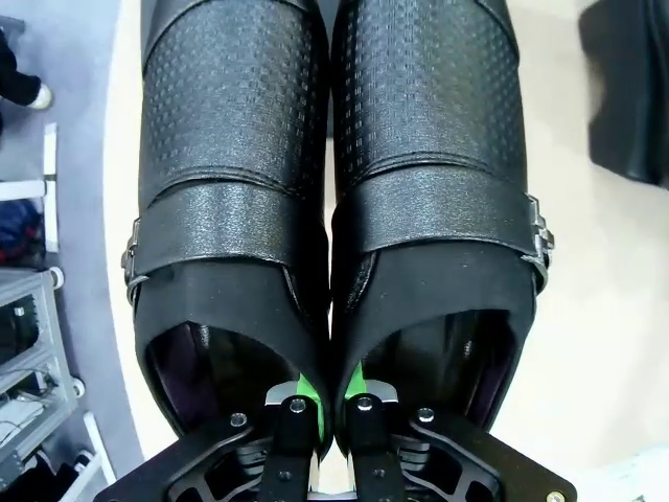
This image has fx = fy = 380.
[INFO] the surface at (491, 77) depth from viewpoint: 10.8 cm
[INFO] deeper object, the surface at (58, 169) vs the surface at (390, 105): The surface at (58, 169)
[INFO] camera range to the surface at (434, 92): 10.5 cm
